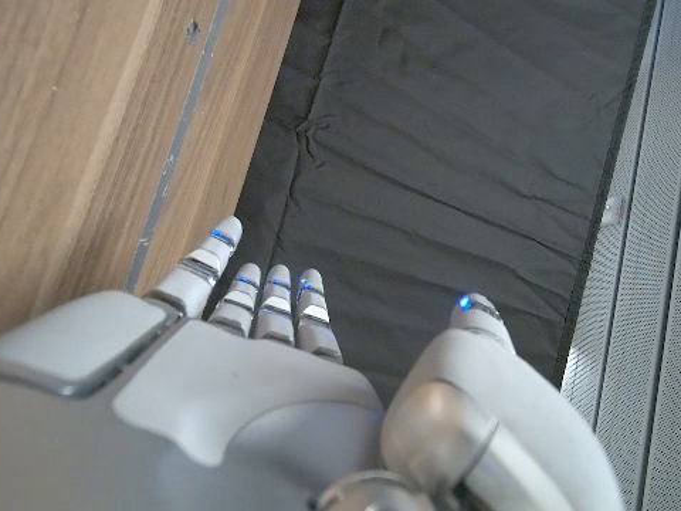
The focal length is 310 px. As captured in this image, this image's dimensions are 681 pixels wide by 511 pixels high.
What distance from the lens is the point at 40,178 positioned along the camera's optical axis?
0.452 ft

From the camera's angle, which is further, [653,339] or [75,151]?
[653,339]

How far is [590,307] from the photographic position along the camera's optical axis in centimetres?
153.2

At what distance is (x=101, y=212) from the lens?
185 millimetres

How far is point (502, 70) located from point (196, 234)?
2.604ft

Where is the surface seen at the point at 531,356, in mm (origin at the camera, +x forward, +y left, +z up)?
(777, -469, -232)

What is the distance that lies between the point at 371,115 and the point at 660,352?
4.640 ft

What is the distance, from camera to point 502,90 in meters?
0.776

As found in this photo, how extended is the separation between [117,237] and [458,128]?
739mm

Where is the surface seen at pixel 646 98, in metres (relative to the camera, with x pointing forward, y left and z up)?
(1.551, -1.467, 0.694)

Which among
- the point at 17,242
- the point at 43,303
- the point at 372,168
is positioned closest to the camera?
the point at 17,242

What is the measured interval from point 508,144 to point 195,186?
2.457 feet

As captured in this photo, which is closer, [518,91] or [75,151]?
[75,151]

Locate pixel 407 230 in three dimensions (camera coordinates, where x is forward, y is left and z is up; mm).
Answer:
(697, -148, 50)

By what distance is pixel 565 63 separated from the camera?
807 mm

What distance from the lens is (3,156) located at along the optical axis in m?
0.119

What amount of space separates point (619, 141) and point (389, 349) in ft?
2.604

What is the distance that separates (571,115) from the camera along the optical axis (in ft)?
2.668

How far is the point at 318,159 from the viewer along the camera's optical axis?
2.108 ft

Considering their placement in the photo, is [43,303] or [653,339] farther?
[653,339]

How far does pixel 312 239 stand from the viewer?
633 mm

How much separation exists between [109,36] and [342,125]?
0.543 meters

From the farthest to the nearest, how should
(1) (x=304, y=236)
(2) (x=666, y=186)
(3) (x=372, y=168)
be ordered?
(2) (x=666, y=186), (3) (x=372, y=168), (1) (x=304, y=236)
